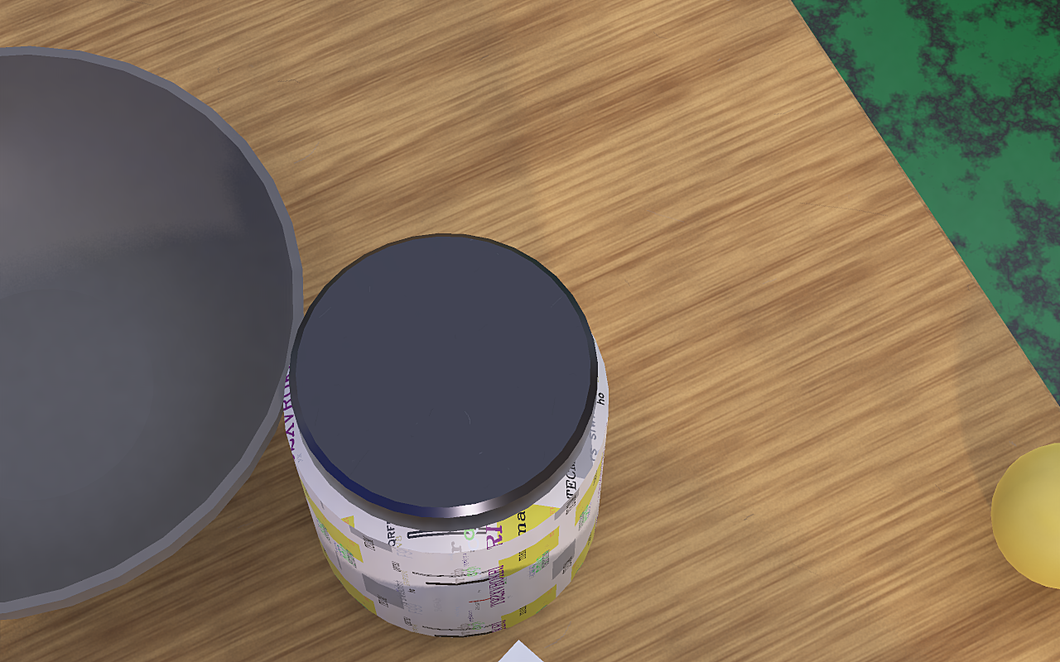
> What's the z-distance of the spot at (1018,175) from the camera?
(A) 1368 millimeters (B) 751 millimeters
A
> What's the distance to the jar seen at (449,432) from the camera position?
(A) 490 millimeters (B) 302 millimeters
A
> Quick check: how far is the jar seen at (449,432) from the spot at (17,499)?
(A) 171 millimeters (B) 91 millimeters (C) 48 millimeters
A
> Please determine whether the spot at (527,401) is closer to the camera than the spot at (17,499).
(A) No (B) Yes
B
